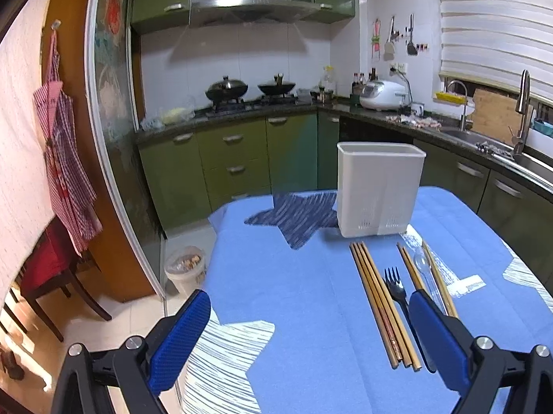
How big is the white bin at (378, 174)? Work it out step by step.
Actual span ≈ 16.7 cm
Opposite edges: (381, 142), (381, 234)
Span in pixels = 234 - 142 = 92 px
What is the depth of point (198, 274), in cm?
111.9
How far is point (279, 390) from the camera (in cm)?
21.2
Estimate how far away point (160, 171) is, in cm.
132.7
